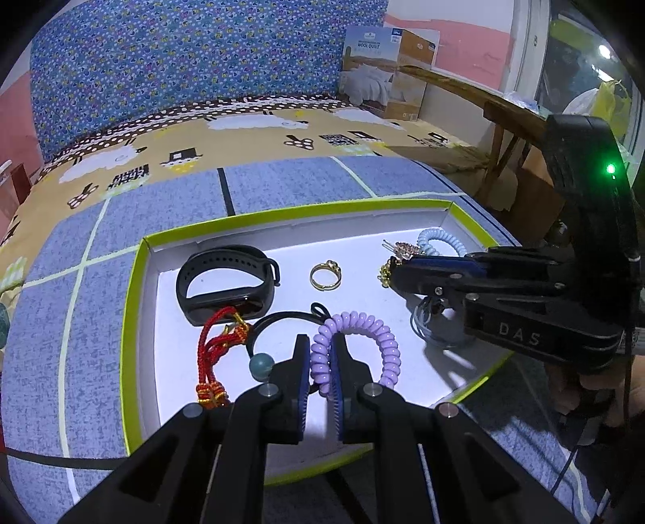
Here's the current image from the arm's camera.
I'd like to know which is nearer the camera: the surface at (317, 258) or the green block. Not in frame
